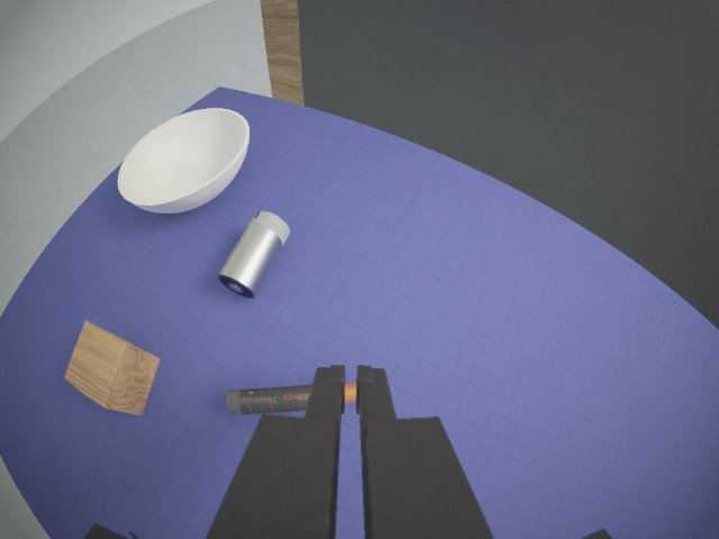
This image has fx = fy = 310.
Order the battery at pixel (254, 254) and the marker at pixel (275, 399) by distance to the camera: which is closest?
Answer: the marker
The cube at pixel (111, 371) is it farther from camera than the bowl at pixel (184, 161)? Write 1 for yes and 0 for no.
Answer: 0
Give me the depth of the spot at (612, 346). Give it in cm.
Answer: 22 cm
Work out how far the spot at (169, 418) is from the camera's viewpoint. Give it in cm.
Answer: 18 cm
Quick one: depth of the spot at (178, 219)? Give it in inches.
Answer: 11 in
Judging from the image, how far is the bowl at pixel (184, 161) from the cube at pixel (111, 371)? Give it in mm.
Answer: 243 mm
